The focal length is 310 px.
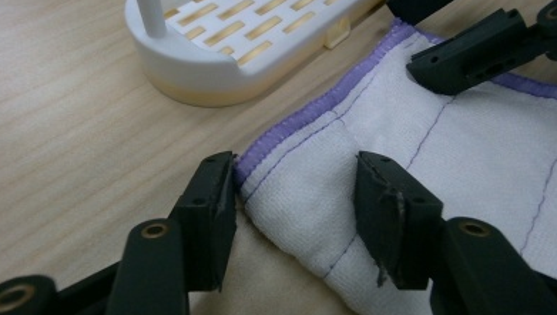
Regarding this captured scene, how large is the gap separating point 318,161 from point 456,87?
7.1cm

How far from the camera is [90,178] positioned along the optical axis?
0.108 metres

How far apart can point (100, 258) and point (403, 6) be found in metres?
0.175

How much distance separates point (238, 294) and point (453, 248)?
0.063 metres

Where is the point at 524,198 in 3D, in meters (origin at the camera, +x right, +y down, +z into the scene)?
(0.080, 0.013, 0.101)

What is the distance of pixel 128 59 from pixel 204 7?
4.2 centimetres

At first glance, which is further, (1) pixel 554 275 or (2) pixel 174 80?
(2) pixel 174 80

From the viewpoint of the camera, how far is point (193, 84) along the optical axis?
11.8 centimetres

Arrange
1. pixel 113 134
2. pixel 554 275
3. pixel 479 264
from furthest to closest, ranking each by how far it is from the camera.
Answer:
pixel 113 134 > pixel 554 275 > pixel 479 264

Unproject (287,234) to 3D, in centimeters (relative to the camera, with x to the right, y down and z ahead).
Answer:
(0.3, 2.3, 9.3)

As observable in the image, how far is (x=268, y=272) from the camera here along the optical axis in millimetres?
100

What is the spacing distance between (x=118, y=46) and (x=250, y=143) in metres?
0.080

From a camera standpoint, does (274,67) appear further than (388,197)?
Yes

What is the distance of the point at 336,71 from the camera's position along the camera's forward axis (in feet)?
0.482

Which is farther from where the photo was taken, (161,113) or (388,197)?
(161,113)

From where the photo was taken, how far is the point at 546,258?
0.299 ft

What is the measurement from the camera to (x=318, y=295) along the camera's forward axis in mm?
98

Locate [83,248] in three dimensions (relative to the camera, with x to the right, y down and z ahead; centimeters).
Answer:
(-6.2, 2.9, 9.6)

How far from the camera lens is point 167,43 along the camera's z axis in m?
0.109

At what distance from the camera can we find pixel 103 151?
0.114 metres

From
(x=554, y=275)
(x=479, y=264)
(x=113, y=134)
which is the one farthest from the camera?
(x=113, y=134)

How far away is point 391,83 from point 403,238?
0.253 ft

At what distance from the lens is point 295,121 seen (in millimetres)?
97
